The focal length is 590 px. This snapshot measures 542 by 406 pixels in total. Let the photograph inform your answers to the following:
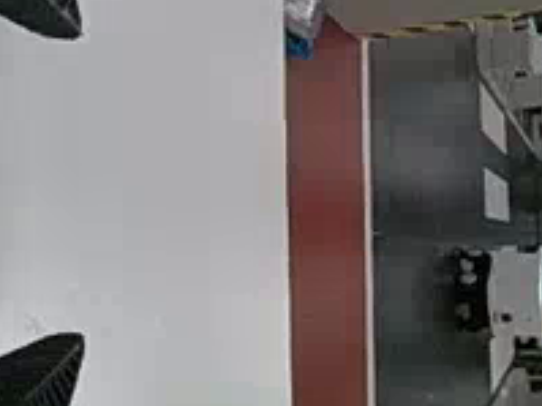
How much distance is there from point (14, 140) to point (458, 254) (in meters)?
5.19

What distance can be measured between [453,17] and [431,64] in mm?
1906

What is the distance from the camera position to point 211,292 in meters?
0.43

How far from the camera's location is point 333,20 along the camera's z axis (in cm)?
275.5

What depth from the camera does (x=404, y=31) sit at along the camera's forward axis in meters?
2.85

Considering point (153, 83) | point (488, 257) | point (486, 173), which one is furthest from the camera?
point (486, 173)

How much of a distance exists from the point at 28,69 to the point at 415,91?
12.996ft

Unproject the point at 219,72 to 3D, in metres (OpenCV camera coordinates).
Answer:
(-0.038, -0.099, 0.450)

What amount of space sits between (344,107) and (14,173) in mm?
2651

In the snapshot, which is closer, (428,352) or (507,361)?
(428,352)

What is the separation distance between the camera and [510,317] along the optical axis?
4638 mm

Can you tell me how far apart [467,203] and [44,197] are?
18.594 feet

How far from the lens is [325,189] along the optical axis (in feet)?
8.62

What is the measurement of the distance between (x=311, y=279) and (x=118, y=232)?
2143mm

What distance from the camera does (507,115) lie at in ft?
29.33

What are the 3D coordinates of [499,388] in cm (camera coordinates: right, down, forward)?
(268.0, 216.6, 677.6)

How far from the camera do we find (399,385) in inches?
137.06

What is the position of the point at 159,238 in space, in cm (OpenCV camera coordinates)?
(-7.0, 2.2, 38.7)

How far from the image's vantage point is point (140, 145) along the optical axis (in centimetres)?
37.6

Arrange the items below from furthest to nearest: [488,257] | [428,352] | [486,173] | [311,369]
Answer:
[486,173]
[488,257]
[428,352]
[311,369]

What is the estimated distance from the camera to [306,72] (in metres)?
2.49

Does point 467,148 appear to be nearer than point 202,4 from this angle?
No

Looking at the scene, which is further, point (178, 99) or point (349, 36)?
point (349, 36)
